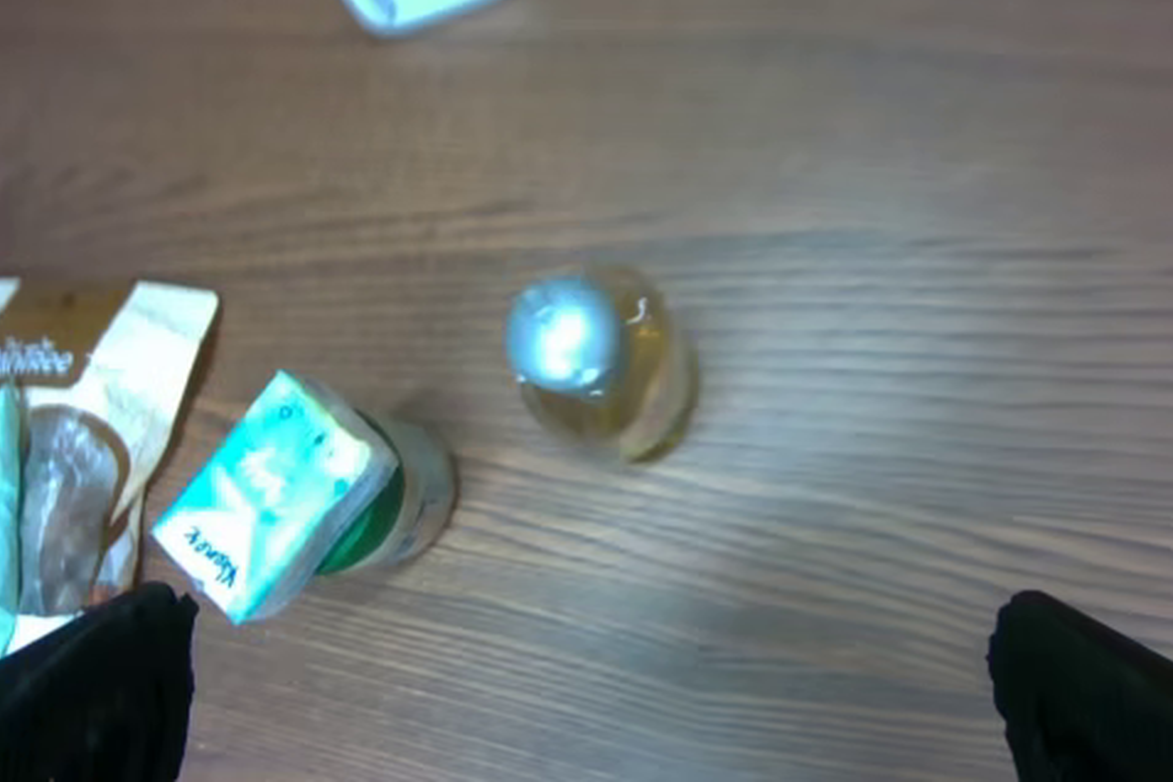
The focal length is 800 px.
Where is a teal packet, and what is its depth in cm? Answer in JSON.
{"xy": [293, 475], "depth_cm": 27.3}
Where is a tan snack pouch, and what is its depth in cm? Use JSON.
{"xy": [92, 347], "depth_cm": 38.8}
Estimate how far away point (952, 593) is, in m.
0.33
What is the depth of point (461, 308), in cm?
39.6
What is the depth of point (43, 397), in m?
0.38
